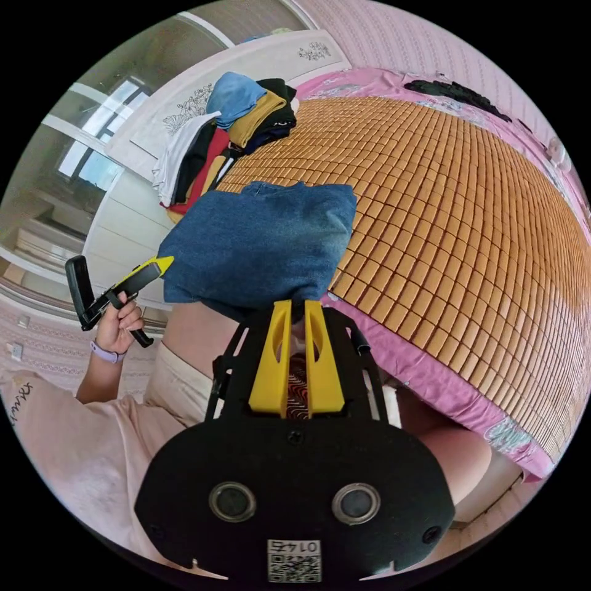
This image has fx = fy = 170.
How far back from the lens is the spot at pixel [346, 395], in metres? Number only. 0.06
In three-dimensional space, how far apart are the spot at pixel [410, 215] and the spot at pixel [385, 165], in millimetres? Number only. 165
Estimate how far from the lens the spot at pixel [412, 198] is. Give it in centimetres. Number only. 27
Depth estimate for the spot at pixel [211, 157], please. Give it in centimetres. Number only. 46
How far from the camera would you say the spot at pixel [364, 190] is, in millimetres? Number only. 321
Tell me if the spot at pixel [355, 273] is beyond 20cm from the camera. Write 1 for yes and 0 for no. 1
